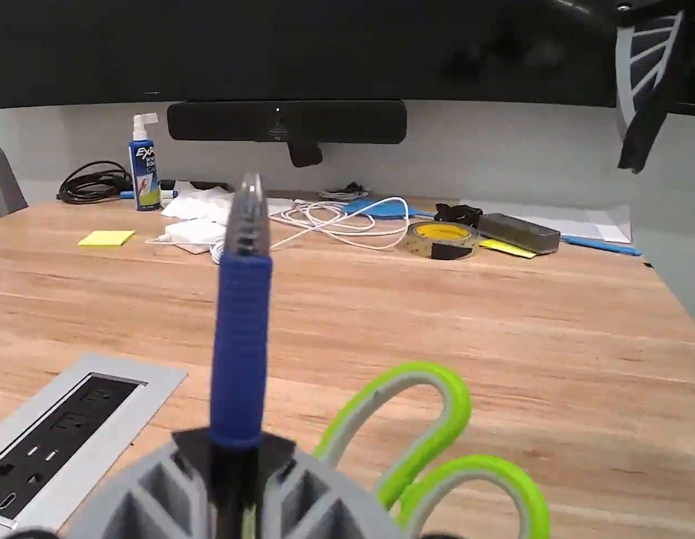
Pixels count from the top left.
Operator: camera to the spot at pixel column 123, row 233 distance pls
Give it in inches.
Robot: Roughly 34.7 inches.
Operator: How far from the camera would you say the spot at pixel column 184, row 473 is? Give it in inches.
Robot: Roughly 3.7 inches.
Operator: How much distance separates the camera from the spot at pixel column 572, row 328? Give it in inches.
Robot: Roughly 24.5 inches.
Operator: How far away from the viewer does the spot at pixel column 393, row 416 sit? Give it in inches.
Robot: Roughly 17.7 inches.
Operator: Farther one, the spot at pixel column 384, row 270 or the spot at pixel column 628, row 372?
Robot: The spot at pixel column 384, row 270.
Operator: The spot at pixel column 70, row 235 — depth? Give it in inches.
Robot: Roughly 34.9 inches.
Operator: Please compute the straight-line distance between the spot at pixel column 184, row 473 and the spot at pixel column 393, row 416. Give it in inches.
Robot: Roughly 14.7 inches.
